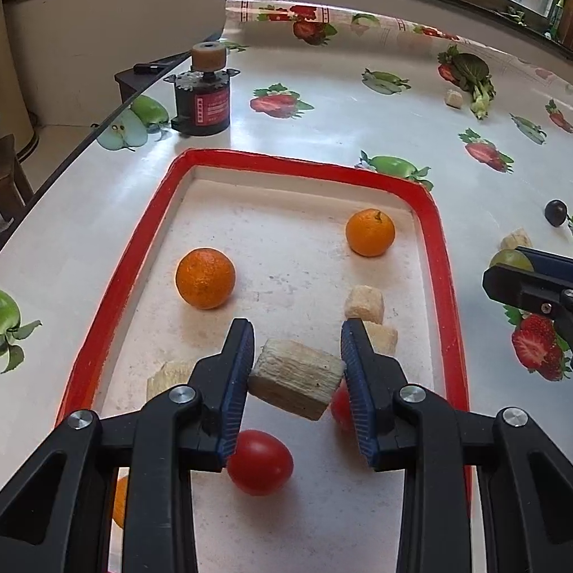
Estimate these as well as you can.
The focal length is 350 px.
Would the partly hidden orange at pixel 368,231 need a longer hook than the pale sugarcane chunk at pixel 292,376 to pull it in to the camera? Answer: Yes.
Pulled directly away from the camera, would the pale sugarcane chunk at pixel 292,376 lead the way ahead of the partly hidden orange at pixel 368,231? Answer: No.
